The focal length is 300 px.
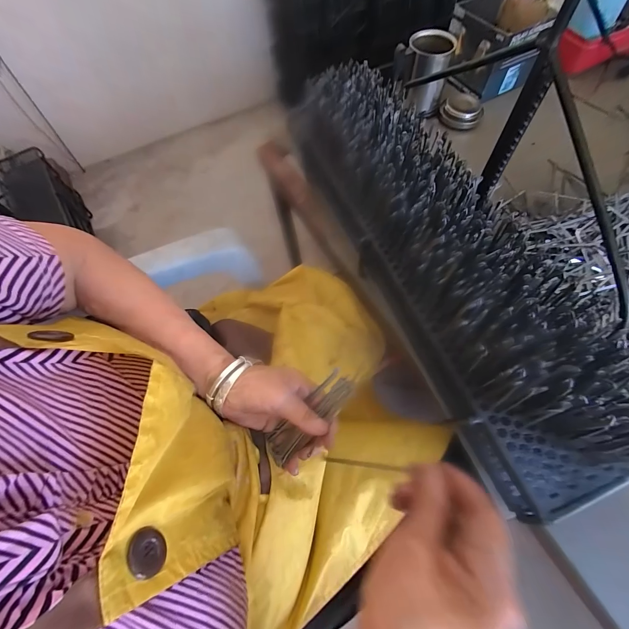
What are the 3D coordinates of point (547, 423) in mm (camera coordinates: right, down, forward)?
(202, 94, 250)

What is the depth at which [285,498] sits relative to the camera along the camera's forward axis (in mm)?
282

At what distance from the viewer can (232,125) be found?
1.346 metres

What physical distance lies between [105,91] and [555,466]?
169.1cm

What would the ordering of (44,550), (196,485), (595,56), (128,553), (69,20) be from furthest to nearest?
(69,20)
(595,56)
(196,485)
(128,553)
(44,550)

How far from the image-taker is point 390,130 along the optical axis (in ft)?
1.228

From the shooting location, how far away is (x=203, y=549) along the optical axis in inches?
7.99

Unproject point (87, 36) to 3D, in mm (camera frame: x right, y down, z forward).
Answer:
(-741, -912, 1019)

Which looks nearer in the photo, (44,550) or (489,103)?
(44,550)

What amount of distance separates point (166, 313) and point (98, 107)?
145.5cm

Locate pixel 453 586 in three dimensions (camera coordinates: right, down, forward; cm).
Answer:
(7.0, 13.7, 14.5)

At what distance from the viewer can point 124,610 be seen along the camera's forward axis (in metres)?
0.153

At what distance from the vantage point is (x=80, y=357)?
8.82 inches

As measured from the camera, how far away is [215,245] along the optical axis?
402mm

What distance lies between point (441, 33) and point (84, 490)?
2.473ft

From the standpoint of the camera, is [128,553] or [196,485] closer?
[128,553]

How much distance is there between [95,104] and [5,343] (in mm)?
1511

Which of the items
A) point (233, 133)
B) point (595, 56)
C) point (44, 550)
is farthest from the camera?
point (233, 133)

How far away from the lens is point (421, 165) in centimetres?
34.0

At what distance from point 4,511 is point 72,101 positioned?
162.2cm

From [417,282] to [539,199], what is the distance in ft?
1.021

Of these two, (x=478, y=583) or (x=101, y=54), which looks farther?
(x=101, y=54)

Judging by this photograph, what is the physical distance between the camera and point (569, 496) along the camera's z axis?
0.227 metres
